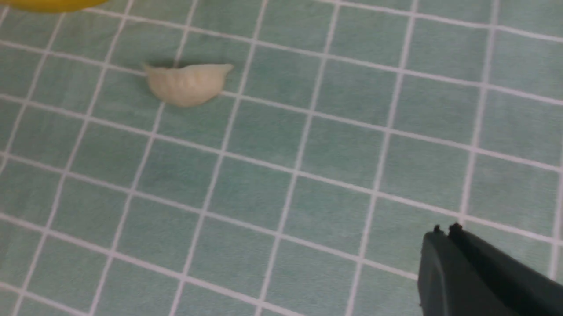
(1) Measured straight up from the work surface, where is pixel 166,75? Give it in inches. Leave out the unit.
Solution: 1.0
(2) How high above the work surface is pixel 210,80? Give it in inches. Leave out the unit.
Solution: 0.6
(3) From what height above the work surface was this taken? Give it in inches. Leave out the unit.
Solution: 9.1
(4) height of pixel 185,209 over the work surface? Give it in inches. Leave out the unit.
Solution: 0.0
